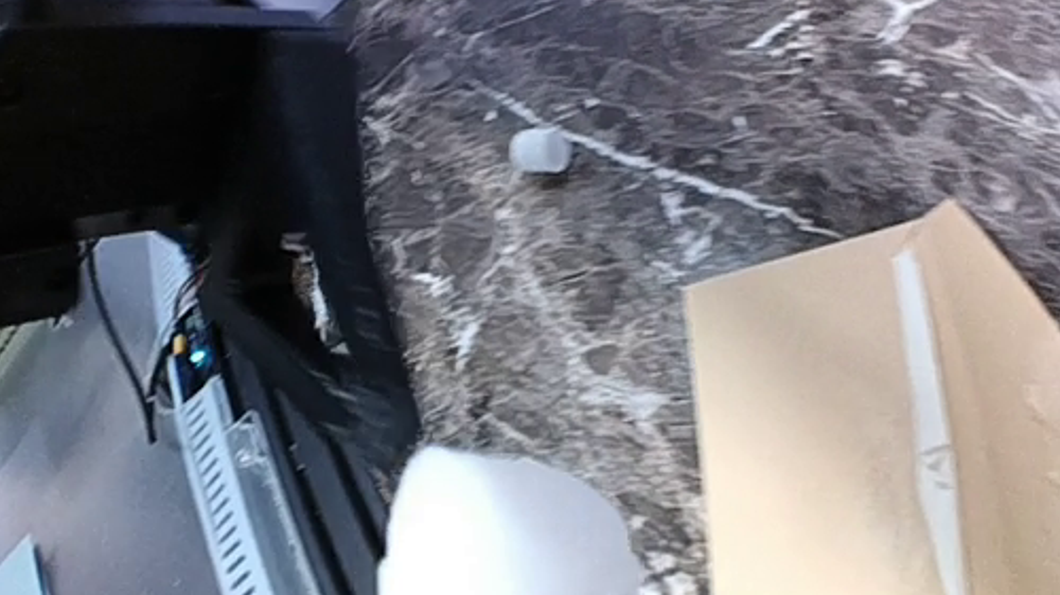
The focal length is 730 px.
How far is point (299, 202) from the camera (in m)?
0.121
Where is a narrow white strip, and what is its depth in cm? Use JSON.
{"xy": [929, 437], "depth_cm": 22.8}
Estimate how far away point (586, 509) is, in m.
0.061
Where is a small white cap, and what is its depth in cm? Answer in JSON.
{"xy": [541, 153], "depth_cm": 38.0}
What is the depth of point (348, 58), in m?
0.135
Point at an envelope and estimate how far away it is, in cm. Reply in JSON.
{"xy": [844, 564], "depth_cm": 22.6}
